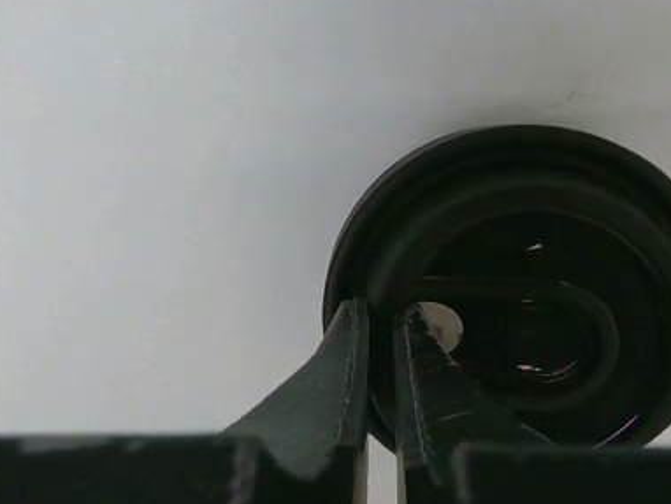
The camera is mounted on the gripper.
In this photo, of the surface at x=519, y=364 and the surface at x=165, y=157, the more distant one is the surface at x=165, y=157.
In this photo, of the surface at x=638, y=208 and the surface at x=571, y=120, the more distant one is the surface at x=571, y=120.
In this photo, of the surface at x=580, y=158 and the surface at x=222, y=417, the more distant one is the surface at x=222, y=417.
The straight-line distance between the surface at x=165, y=157 and the black lid located at x=531, y=285 is 13.7 cm.
In this image, the depth of the black lid located at x=531, y=285 is roughly 14.6 cm.
In camera coordinates, the surface at x=642, y=318 has a depth of 15.1 cm.
